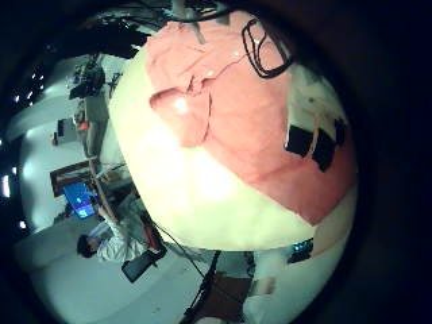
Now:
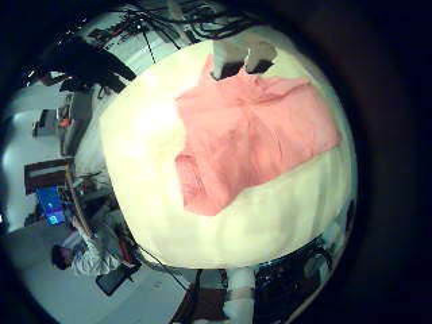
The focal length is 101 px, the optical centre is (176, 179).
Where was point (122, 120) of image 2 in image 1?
[126, 98]
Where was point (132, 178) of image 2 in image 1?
[141, 147]
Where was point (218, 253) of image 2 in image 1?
[242, 227]
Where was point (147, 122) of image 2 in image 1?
[146, 88]
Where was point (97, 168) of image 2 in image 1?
[121, 159]
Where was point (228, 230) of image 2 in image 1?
[254, 189]
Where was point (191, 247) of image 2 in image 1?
[207, 220]
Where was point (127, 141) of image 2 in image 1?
[132, 113]
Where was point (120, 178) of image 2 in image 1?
[131, 152]
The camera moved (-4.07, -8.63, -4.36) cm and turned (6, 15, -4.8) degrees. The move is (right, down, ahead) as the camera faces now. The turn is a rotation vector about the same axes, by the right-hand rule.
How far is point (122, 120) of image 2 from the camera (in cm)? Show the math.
Match in image 1: (126, 98)
Lens distortion: too large to triangulate
Estimated depth ≈ 31.6 cm
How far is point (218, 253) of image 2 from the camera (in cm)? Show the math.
Match in image 1: (242, 227)
Lens distortion: too large to triangulate
Estimated depth ≈ 25.5 cm
